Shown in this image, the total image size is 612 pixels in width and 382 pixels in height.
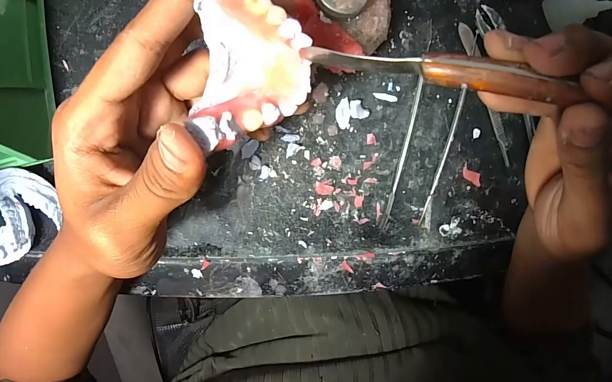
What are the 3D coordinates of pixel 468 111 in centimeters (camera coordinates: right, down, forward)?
(13.5, -6.2, 26.0)

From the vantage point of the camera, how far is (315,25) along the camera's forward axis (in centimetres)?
17.7

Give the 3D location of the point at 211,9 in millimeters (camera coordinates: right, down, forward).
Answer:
(-31, -66, 111)

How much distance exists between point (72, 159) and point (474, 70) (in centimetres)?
15.0

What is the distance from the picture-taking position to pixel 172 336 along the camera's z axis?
0.382 m

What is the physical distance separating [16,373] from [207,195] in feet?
0.799

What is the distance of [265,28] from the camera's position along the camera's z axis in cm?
12.1

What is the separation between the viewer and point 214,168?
0.244 metres

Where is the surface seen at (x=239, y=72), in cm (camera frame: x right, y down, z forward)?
(-2.5, -4.7, 13.1)

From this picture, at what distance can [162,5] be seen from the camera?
0.101 m

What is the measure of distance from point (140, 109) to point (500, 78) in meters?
0.143

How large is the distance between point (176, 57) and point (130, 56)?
0.042 meters

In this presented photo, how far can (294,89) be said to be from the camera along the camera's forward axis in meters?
0.135

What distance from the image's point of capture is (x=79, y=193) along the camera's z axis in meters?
0.120

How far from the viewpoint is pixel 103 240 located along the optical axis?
0.118m

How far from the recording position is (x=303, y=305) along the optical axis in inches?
12.28
